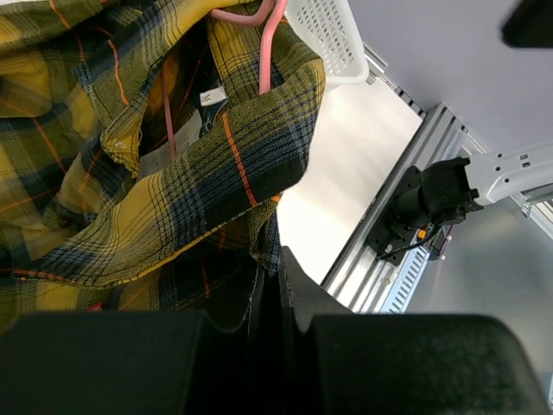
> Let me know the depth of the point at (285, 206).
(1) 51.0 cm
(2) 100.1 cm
1
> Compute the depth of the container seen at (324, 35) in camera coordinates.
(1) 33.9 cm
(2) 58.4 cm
2
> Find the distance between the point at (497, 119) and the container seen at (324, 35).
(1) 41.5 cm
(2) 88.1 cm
1
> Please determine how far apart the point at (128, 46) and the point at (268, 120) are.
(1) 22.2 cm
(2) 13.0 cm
2
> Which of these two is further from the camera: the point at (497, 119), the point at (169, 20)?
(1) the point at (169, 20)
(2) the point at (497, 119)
2
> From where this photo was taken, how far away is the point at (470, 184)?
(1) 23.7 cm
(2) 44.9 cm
2
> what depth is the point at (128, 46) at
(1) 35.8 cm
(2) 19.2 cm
2
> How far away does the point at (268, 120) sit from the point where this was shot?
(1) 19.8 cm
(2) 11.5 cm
2
